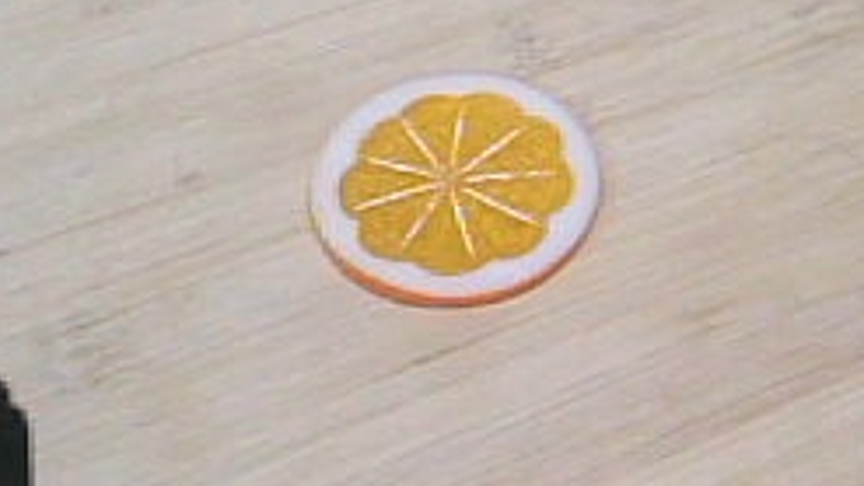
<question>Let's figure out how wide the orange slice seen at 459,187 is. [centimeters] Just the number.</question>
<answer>5.7</answer>
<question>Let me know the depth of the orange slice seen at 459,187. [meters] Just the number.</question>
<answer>0.340</answer>
